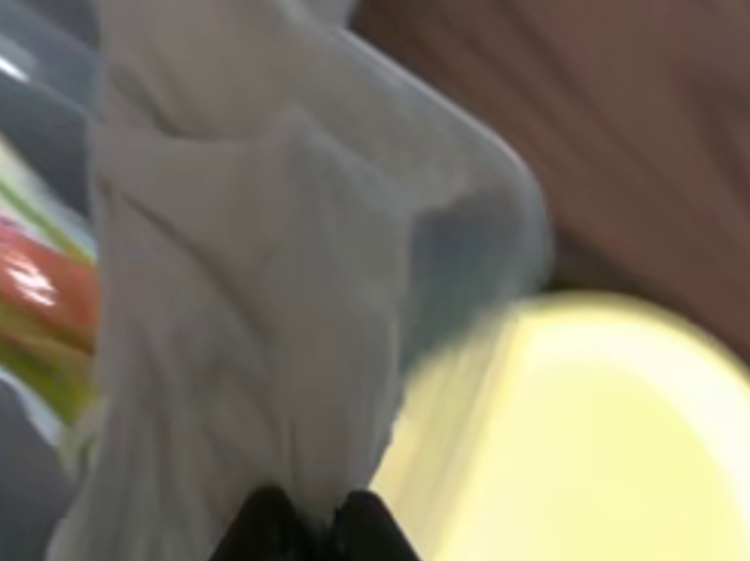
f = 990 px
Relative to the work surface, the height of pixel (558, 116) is 0.000m.
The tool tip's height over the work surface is 0.163m.
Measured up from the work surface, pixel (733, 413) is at 0.018m.
